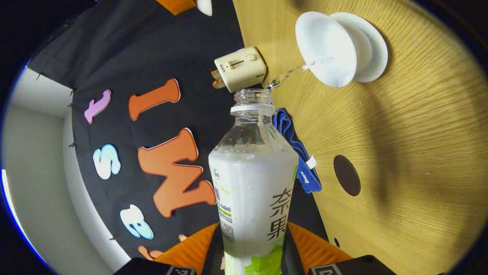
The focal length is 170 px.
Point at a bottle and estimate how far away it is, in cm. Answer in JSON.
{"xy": [253, 158], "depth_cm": 8.5}
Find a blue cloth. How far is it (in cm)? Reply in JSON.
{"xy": [307, 176], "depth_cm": 56.7}
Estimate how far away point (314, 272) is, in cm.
5.9
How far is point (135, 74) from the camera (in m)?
0.598
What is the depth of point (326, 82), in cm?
14.4
